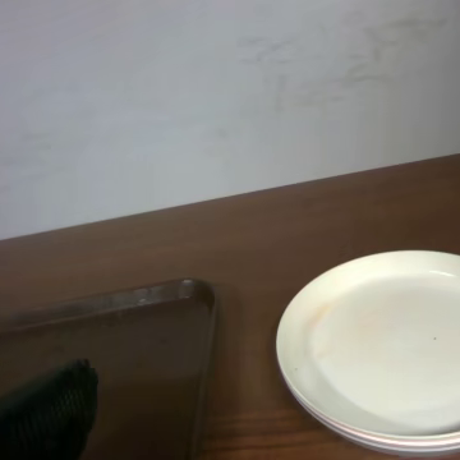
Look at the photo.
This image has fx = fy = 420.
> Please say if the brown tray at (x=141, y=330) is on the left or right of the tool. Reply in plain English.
Pretty sure it's left.
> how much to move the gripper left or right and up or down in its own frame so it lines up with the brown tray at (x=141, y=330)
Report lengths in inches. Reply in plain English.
Go 5.7 inches to the left and 7.0 inches down.
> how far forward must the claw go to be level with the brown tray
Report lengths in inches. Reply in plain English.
Looks like 9.6 inches.
